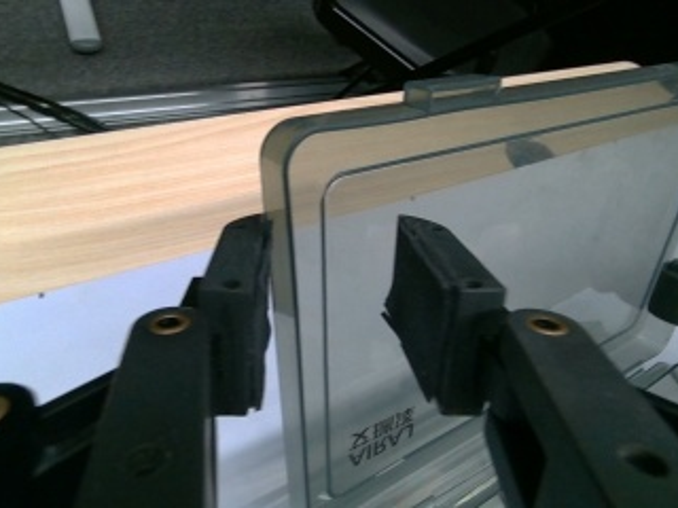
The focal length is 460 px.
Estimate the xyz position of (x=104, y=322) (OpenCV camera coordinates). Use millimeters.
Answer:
(-98, 29, 184)

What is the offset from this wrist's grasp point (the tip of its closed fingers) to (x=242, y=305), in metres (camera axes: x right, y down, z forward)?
(-0.017, 0.007, -0.036)

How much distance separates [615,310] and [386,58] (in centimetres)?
64.1

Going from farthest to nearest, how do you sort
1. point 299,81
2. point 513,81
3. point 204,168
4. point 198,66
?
point 299,81 > point 198,66 > point 513,81 > point 204,168

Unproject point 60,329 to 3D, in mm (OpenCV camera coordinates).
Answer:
(-113, 31, 177)

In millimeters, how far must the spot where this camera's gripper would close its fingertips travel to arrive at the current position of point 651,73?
148

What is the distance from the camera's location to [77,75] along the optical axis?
1015 mm

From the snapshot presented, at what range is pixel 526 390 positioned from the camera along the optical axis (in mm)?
65

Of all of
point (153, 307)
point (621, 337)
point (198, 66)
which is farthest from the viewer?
point (198, 66)

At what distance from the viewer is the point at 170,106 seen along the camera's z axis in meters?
1.063

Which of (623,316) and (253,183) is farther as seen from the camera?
(253,183)

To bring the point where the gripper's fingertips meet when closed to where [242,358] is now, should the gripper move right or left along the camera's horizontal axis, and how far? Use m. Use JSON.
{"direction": "left", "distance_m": 0.017}

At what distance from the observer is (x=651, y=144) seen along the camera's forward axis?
0.195 meters

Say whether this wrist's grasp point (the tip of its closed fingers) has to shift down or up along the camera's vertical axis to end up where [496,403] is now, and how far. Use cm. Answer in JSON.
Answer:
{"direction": "down", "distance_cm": 2.2}

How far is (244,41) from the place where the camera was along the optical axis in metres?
1.263

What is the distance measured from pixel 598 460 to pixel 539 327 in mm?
27

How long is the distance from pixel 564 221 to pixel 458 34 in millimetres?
725

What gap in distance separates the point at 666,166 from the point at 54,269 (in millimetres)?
277

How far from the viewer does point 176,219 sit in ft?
0.792

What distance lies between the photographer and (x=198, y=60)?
1.169m

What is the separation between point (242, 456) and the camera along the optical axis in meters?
0.179

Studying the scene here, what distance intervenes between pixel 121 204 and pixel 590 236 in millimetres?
222

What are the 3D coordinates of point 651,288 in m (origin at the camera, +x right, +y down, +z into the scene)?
(0.151, 0.017, 0.234)

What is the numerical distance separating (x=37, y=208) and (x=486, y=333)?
22.6cm

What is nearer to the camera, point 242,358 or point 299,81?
point 242,358

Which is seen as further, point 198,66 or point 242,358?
point 198,66

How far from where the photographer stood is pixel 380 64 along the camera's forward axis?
2.548ft
